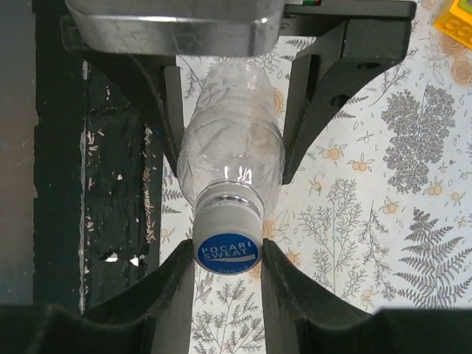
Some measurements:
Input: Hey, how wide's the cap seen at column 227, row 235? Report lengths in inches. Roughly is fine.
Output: 1
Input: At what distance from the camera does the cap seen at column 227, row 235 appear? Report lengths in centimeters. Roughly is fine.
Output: 13
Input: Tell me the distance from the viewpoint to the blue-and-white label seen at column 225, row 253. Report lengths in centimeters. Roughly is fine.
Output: 14
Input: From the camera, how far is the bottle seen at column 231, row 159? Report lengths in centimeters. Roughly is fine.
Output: 16
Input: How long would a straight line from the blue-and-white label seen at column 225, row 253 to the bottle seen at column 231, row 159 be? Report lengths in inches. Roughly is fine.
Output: 2
